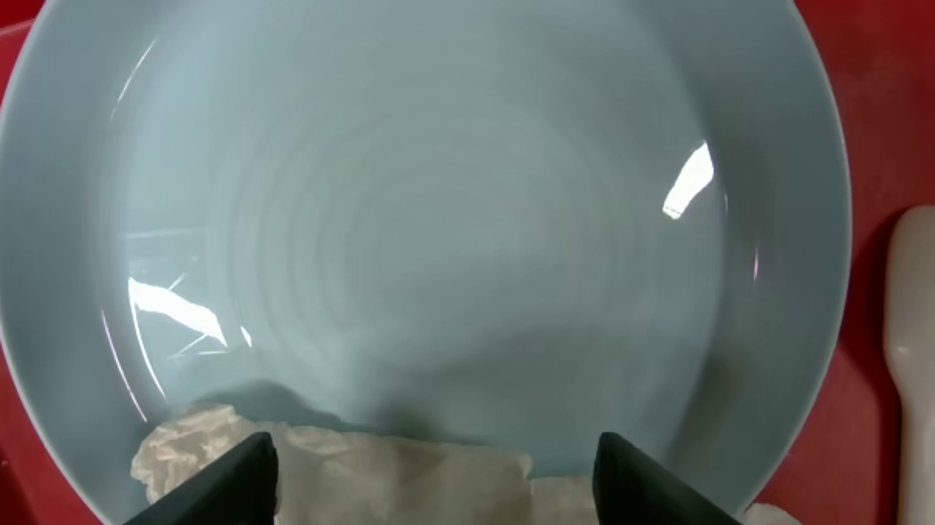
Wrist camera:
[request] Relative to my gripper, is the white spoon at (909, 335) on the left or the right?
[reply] right
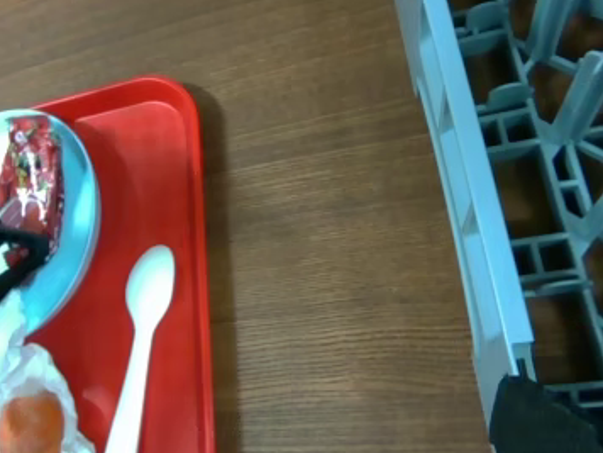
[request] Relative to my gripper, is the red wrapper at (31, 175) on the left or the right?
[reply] left
